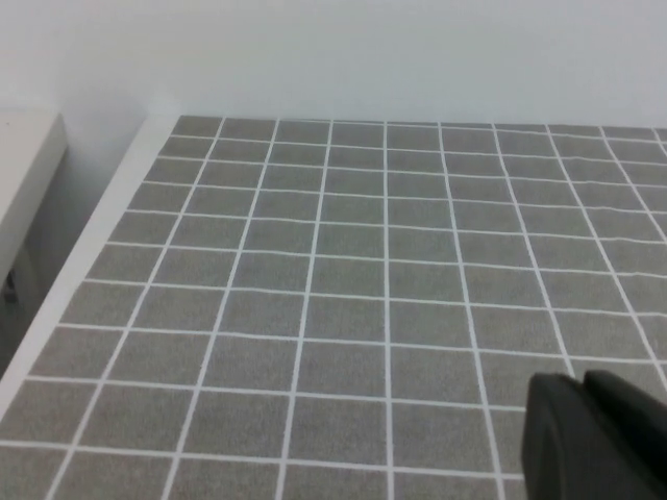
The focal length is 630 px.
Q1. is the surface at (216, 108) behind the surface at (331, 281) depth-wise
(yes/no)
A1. Yes

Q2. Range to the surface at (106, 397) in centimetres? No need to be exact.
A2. 30 centimetres

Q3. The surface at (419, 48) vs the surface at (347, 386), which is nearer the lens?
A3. The surface at (347, 386)

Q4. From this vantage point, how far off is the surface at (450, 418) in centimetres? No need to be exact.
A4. 30 centimetres

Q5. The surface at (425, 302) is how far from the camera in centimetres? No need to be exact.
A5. 37 centimetres

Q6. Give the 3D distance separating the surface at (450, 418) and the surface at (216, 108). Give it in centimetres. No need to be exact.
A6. 36 centimetres

